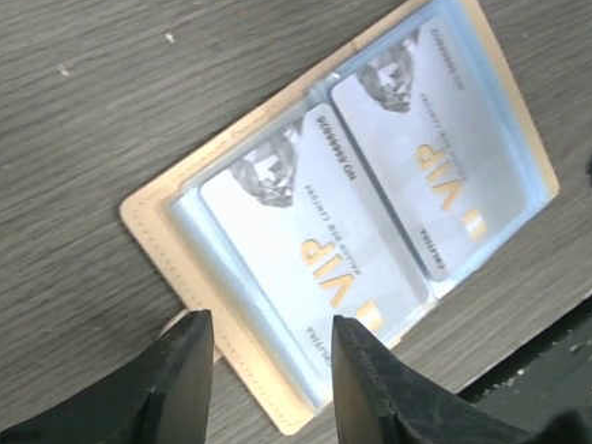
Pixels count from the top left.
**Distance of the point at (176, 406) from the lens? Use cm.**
approximately 9.5 centimetres

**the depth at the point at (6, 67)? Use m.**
approximately 0.167 metres

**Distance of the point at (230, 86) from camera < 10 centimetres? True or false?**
false

